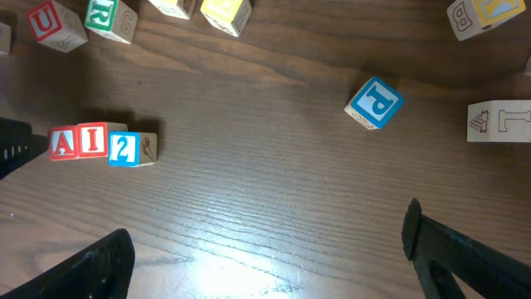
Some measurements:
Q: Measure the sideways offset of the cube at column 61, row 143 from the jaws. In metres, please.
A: Seen from the wrist camera, the cube at column 61, row 143 is offset from the fingertips by 0.183 m to the left.
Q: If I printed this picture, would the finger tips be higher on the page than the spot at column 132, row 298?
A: Yes.
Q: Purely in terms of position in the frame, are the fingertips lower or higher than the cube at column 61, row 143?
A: The fingertips are lower in the frame.
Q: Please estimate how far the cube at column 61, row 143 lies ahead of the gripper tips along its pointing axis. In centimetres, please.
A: The remaining forward travel before the fingers are even with the cube at column 61, row 143 is 14.9 cm.
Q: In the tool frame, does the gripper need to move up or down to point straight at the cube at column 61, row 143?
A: For pointing at the cube at column 61, row 143, the required vertical shift in the tool frame is down.
